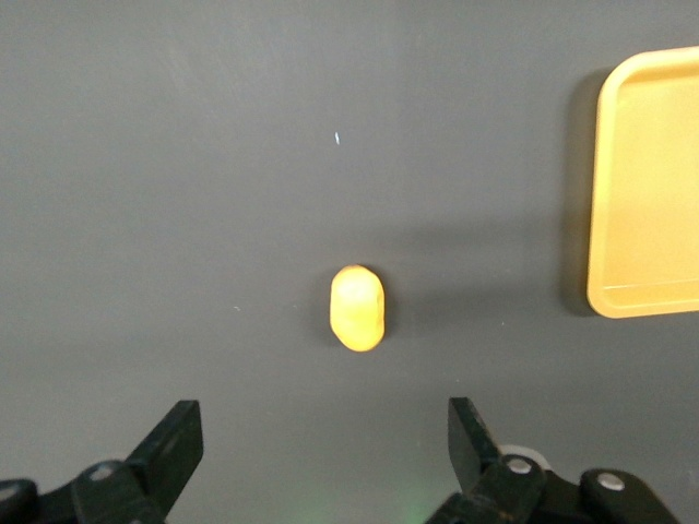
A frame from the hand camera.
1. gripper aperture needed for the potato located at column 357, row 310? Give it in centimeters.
5.8 centimeters
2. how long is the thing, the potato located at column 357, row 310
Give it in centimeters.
9.2 centimeters
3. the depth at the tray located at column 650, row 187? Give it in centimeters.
43.8 centimeters
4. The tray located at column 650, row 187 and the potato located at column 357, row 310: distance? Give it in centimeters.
33.1 centimeters
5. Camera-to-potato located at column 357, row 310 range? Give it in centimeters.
42.8 centimeters
